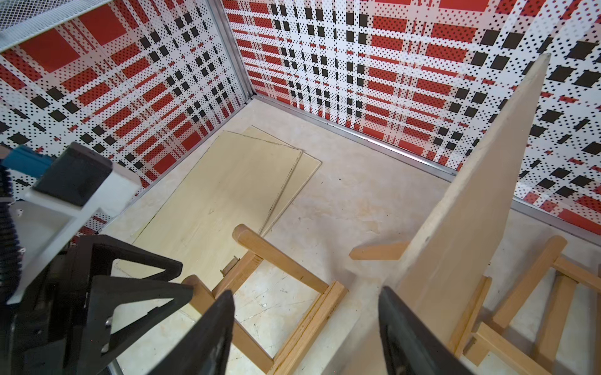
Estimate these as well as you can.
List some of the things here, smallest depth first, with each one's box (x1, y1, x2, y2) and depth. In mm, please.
- beige flat panel: [343, 54, 550, 375], 169 mm
- wooden frame: [447, 276, 492, 358], 314 mm
- wooden frame: [182, 224, 348, 375], 328 mm
- beige flat panel: [242, 126, 321, 236], 596 mm
- beige flat panel: [119, 132, 301, 289], 601 mm

